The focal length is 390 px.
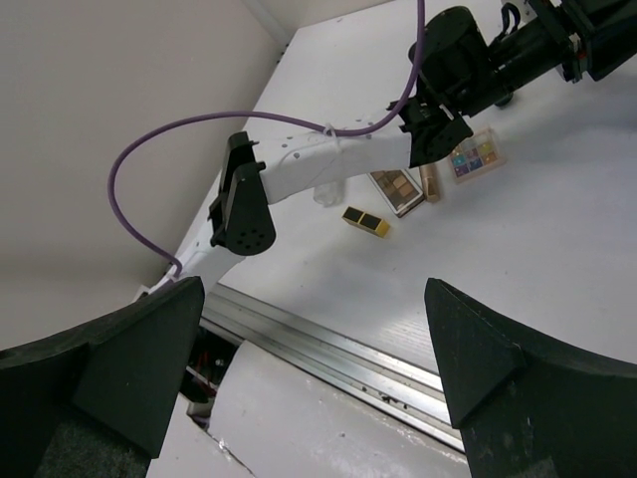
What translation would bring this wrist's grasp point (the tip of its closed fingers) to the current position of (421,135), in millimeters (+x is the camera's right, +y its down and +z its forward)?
(114, -134, 299)

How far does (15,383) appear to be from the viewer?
0.061 m

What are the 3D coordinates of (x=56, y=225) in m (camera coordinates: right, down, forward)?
(-0.533, -0.021, 0.760)

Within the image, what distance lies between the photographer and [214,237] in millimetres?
479

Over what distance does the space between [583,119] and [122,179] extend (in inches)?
33.13

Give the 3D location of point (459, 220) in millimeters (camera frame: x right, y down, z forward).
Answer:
(176, -21, 519)

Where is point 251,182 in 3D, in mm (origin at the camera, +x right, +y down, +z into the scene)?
(-79, -56, 410)

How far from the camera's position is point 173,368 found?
4.83 inches

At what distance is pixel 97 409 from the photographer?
0.082m

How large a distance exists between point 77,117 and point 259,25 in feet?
1.739

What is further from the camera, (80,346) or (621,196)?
(621,196)

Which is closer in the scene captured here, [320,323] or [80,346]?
[80,346]

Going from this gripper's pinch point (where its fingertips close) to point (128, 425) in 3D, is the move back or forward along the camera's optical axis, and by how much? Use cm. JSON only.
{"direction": "back", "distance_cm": 5.4}

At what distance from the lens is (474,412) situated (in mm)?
100

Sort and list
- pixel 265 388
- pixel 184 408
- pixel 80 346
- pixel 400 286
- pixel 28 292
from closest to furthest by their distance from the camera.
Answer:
1. pixel 80 346
2. pixel 400 286
3. pixel 265 388
4. pixel 184 408
5. pixel 28 292

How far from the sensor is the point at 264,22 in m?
1.042

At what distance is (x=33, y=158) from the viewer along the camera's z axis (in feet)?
2.361

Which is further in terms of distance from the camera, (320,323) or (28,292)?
(28,292)

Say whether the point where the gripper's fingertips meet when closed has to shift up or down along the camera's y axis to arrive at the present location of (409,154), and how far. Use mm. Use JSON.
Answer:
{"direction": "up", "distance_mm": 115}

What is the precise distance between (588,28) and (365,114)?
0.402 metres

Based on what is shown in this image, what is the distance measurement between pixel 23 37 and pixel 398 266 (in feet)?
2.511

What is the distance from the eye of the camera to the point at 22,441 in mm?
64

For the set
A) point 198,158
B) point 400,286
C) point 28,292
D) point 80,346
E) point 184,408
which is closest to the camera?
point 80,346

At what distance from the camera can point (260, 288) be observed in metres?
0.681

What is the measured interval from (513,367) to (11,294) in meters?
0.902

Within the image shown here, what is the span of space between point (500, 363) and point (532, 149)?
497mm

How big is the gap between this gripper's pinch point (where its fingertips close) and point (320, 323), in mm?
441
